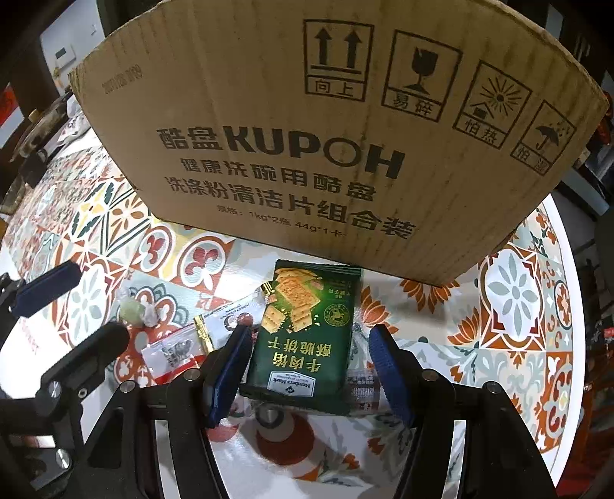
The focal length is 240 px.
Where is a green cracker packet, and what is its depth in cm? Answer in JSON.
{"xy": [301, 349], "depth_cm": 10.7}
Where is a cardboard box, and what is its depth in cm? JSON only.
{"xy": [391, 136], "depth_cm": 6.0}
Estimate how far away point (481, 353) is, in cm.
12.3
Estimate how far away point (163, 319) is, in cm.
13.8
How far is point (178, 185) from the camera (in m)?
0.114
